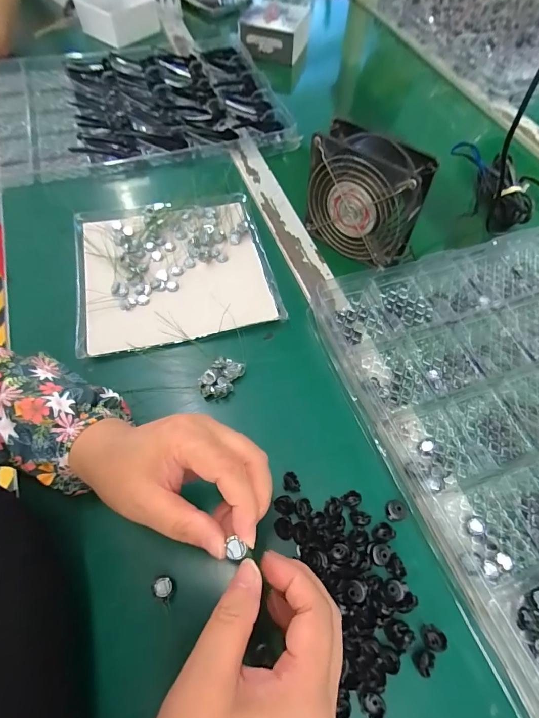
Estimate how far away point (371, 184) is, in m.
0.37
